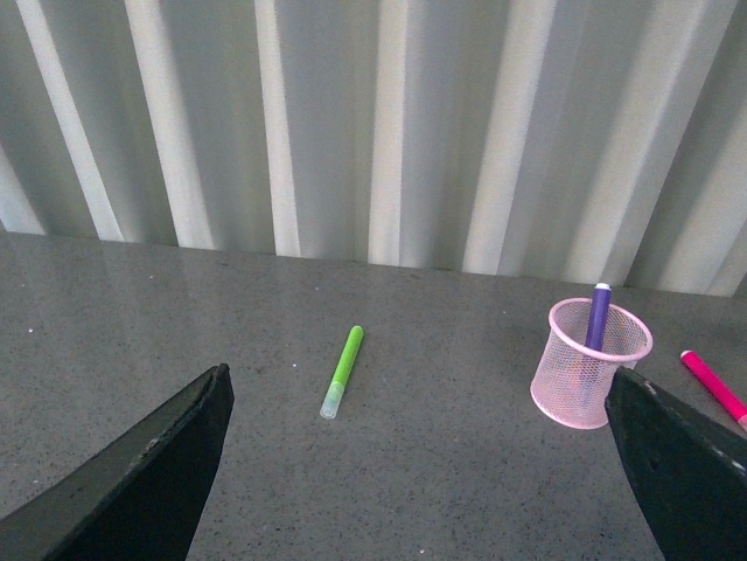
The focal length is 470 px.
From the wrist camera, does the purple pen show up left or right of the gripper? Right
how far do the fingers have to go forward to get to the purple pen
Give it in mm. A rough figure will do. 311 mm
